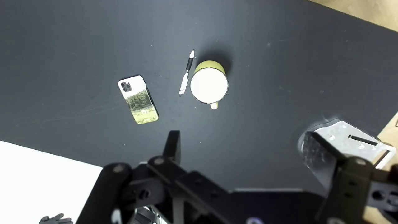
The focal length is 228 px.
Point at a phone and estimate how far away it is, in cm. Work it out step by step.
Position in the image: (138, 100)
Edge pixels: (129, 78), (147, 122)
Size in the image = √((147 - 129)² + (122 - 78)²) = 48 px
True size ≈ 15.1 cm
Distance = focal length · true size / size in the image = 228 · 15.1 / 48 = 71.7 cm
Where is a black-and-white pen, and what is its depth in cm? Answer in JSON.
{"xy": [184, 81], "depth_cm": 65.0}
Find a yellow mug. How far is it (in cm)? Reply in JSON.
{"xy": [209, 85], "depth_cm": 55.7}
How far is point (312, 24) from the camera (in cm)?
56.4
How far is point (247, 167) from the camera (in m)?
0.80
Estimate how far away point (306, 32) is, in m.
0.57
